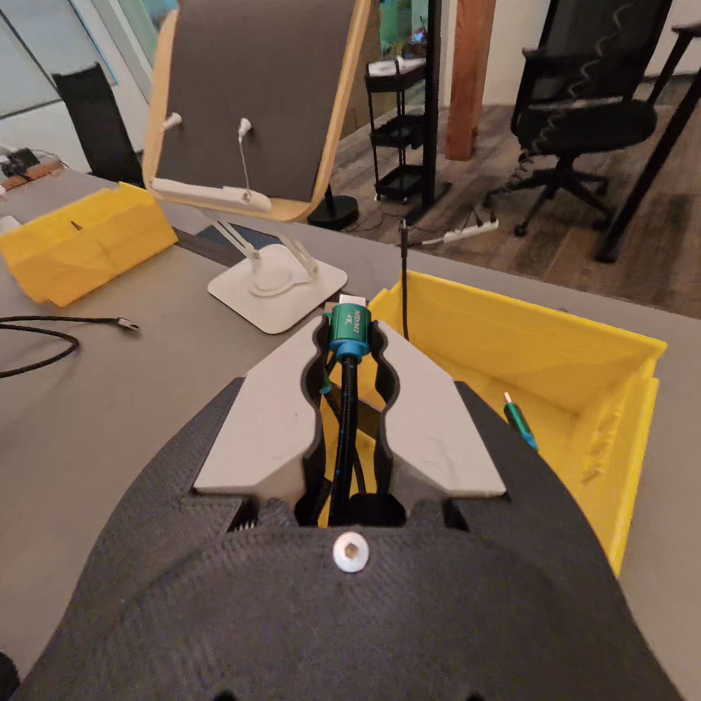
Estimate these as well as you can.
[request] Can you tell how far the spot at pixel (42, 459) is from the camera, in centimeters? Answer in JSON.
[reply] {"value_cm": 35.7}
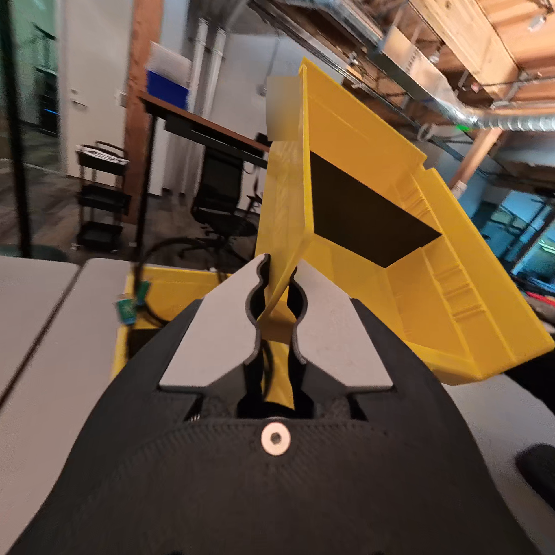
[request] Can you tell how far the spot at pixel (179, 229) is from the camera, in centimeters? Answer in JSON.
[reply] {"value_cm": 283.3}
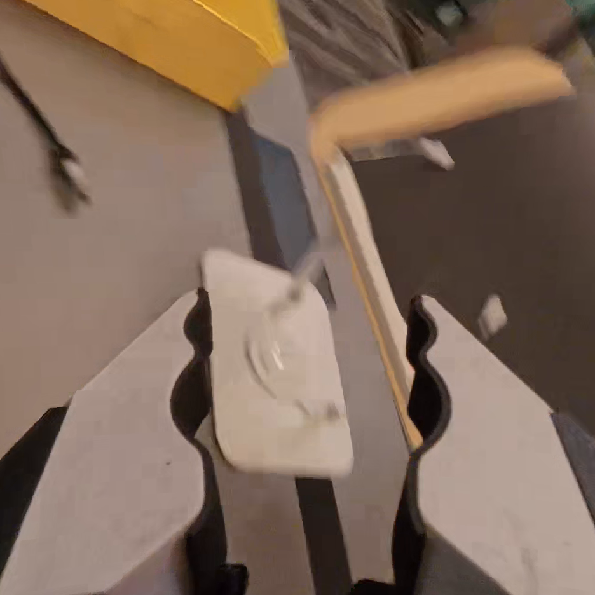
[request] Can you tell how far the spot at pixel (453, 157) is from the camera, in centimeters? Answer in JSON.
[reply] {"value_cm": 43.6}
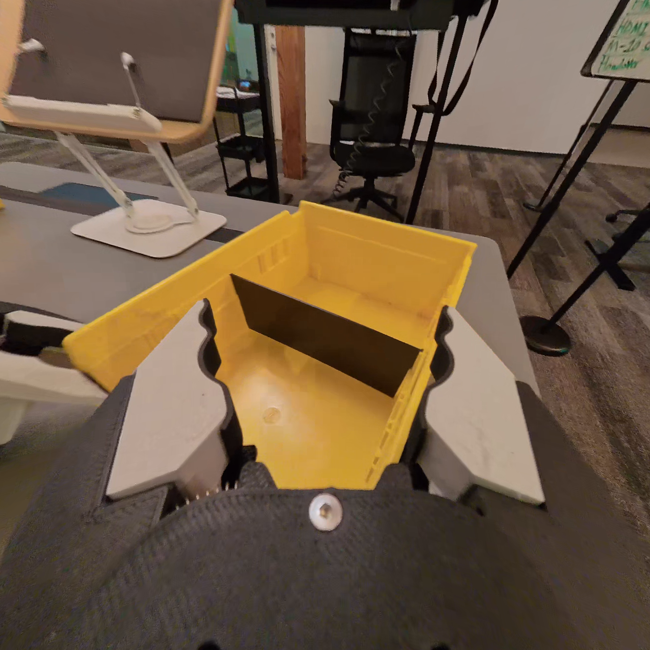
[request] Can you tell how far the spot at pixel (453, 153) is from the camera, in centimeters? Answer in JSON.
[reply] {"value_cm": 360.8}
